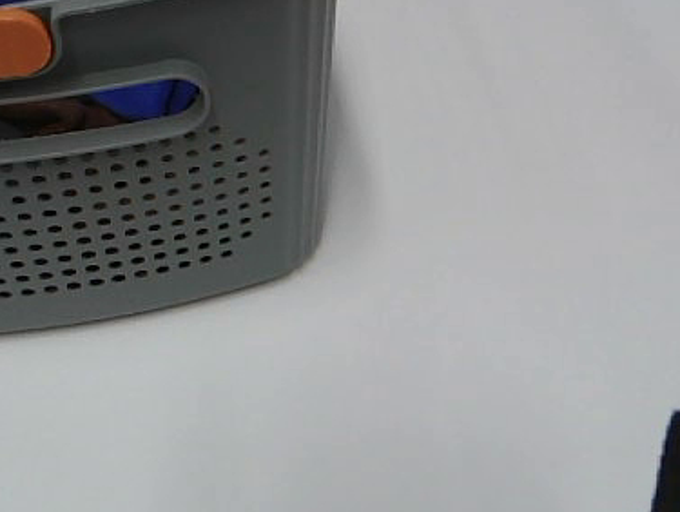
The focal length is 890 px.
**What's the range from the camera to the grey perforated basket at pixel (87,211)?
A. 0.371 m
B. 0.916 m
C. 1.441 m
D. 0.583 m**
A.

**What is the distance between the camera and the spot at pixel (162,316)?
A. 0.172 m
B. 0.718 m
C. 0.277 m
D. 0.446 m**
D.

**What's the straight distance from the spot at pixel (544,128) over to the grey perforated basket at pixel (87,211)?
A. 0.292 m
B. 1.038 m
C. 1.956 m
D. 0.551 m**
A.

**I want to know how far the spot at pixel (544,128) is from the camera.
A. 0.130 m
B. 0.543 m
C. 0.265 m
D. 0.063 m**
B.

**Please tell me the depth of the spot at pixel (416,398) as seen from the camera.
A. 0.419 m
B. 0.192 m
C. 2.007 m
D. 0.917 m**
A.

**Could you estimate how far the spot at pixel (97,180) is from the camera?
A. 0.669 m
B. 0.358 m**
B.

